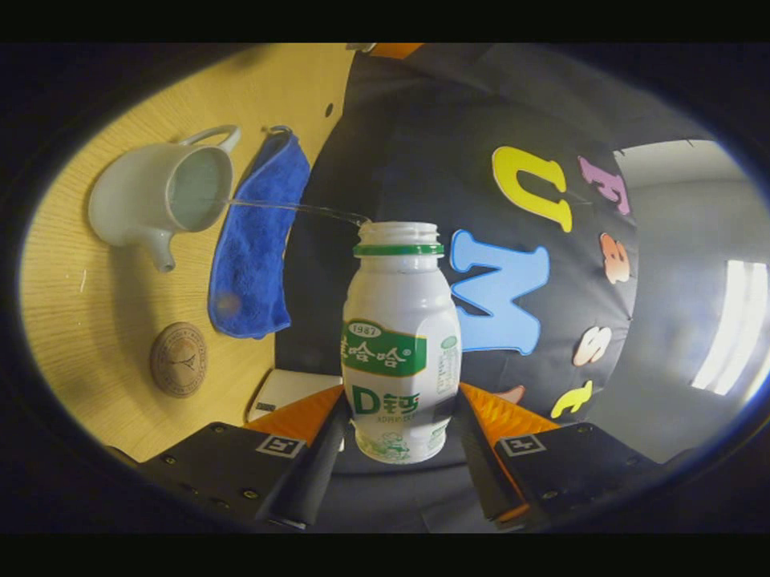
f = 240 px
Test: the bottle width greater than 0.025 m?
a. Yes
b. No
a.

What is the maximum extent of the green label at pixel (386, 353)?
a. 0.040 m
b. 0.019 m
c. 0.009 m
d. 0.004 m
a.

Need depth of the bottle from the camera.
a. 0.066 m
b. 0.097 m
b.

